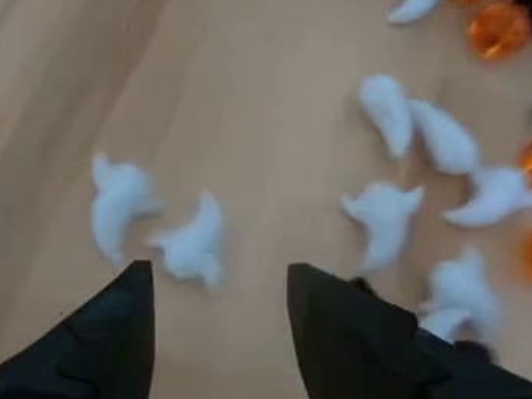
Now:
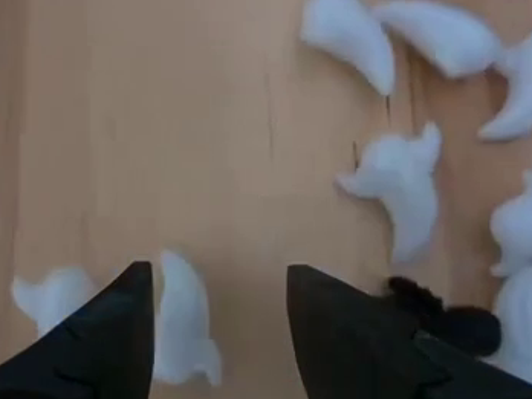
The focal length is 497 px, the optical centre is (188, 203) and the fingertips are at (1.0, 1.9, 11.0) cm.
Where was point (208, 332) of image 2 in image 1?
[218, 252]
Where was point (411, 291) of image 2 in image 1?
[367, 288]
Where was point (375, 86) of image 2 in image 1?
[390, 150]
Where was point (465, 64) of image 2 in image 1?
[452, 165]
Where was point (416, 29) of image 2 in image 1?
[431, 127]
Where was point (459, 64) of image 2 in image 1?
[448, 163]
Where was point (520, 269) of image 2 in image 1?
[439, 311]
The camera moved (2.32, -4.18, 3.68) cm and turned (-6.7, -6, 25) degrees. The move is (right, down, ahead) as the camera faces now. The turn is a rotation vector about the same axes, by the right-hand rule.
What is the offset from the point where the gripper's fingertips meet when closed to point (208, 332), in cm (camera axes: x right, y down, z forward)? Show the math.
Match in image 1: (218, 252)
Lens distortion: small
Corrected for the turn = (218, 252) rotated by (6.7, 6, -25) degrees = (275, 167)
Disparity in y = 167 - 332 = -165 px
Pixels from centre = 167 - 203 = -36 px
Depth = (focal length · move down - pixels from centre · move ahead) / disparity = (497 · (-4.18) - (-36) · 3.68) / (-165) = (-2077.46 - (-132.48)) / (-165) = -1944.98 / (-165) = 11.8 cm
Right of the camera = (x - centre x) · depth / focal length = (208 - 188) · 11.8 / 497 = 0.5 cm
Down from the camera = (y - centre y) · depth / focal length = (332 - 203) · 11.8 / 497 = 3.1 cm
Offset = (right, down, depth) - fingertips = (0.5, 3.1, 11.8) - (1.0, 1.9, 11.0) = (-0.5, 1.2, 0.8) cm
Between the fingers? maybe
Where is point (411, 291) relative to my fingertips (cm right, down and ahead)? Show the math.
Match in image 1: (367, 288)
Lens distortion: small
Corrected for the turn = (367, 288) rotated by (6.7, 6, -25) degrees = (434, 135)
Disparity in y = 135 - 291 = -156 px
Pixels from centre = 135 - 203 = -68 px
Depth = (focal length · move down - pixels from centre · move ahead) / disparity = (497 · (-4.18) - (-68) · 3.68) / (-156) = (-2077.46 - (-250.24)) / (-156) = -1827.22 / (-156) = 11.7 cm
Right of the camera = (x - centre x) · depth / focal length = (411 - 188) · 11.7 / 497 = 5.2 cm
Down from the camera = (y - centre y) · depth / focal length = (291 - 203) · 11.7 / 497 = 2.1 cm
Offset = (right, down, depth) - fingertips = (5.2, 2.1, 11.7) - (1.0, 1.9, 11.0) = (4.2, 0.2, 0.7) cm
Between the fingers? maybe
